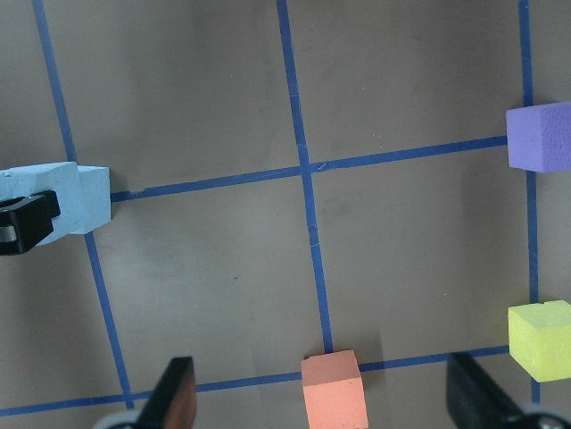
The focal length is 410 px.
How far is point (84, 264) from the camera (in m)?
0.463
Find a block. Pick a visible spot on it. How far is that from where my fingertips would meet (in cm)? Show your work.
Where the fingertips would meet: pixel (317, 364), depth ≈ 16.0 cm
Block: pixel (334, 393), depth ≈ 42.3 cm
Ahead = object depth − fingertip depth = 42.3 − 16.0 = 26.3 cm
Right of the fingertips ≈ 3.6 cm
Down from the fingertips ≈ 12.5 cm
Total distance = √(ahead² + right² + down²) = √(26.3² + 3.6² + 12.5²) = 29.3 cm
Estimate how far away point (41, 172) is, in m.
0.330
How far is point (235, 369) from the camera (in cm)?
48.6
